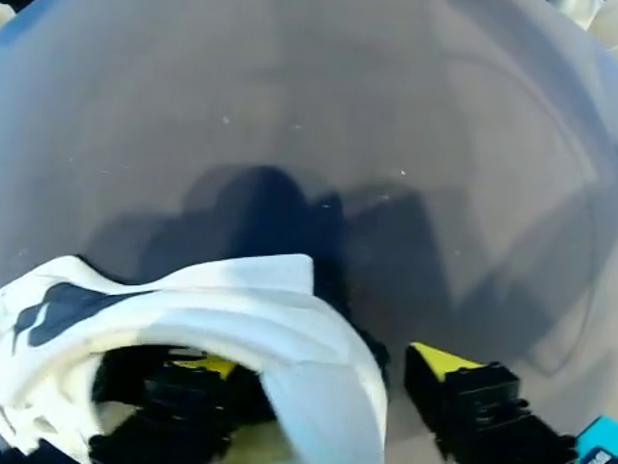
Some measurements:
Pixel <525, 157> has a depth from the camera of 0.17 metres.
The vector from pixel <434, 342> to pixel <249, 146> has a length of 0.17 metres.
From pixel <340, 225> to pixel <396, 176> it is 0.05 metres.
